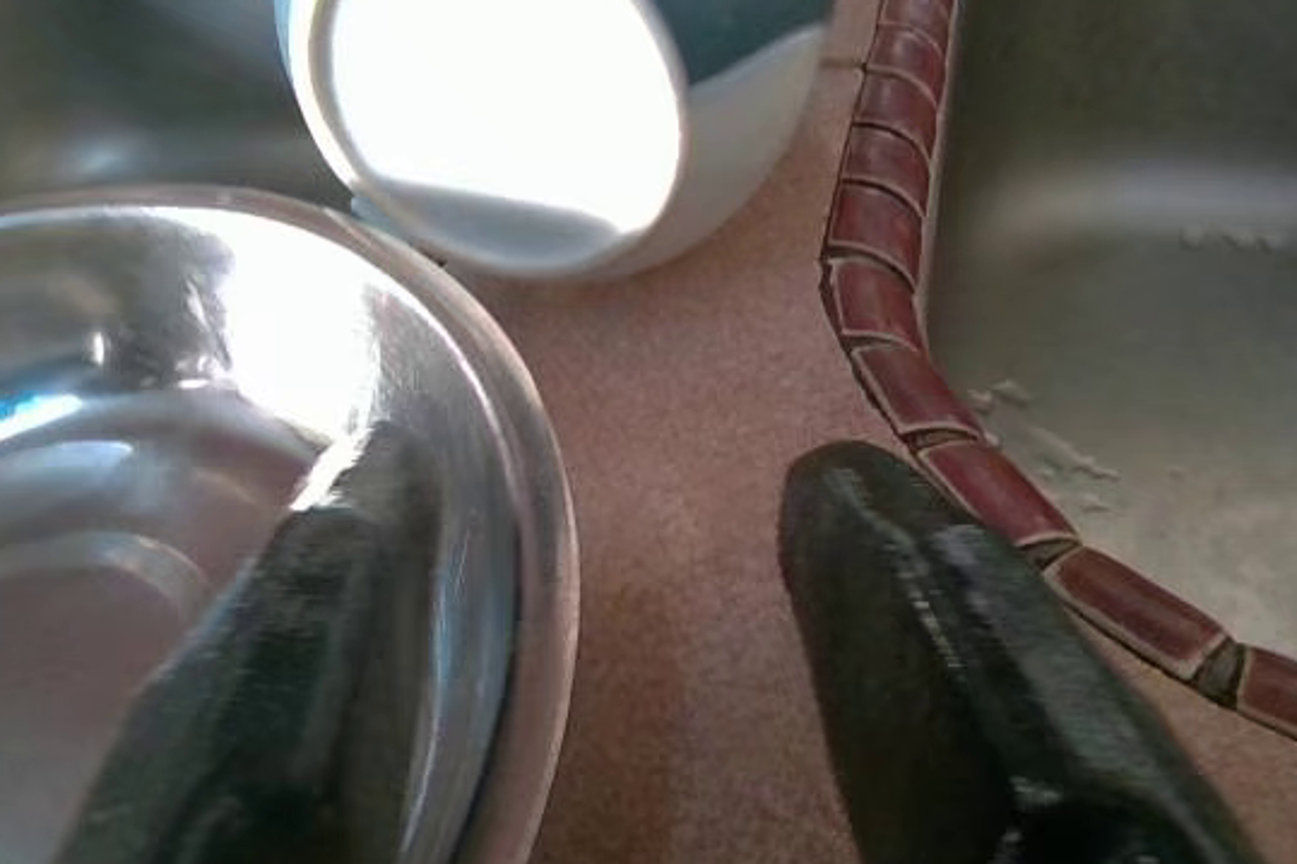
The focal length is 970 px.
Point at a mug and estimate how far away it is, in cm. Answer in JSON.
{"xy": [552, 54], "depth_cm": 11.7}
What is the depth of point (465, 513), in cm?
10.7
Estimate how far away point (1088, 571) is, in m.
0.113
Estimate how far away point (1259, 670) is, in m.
0.103
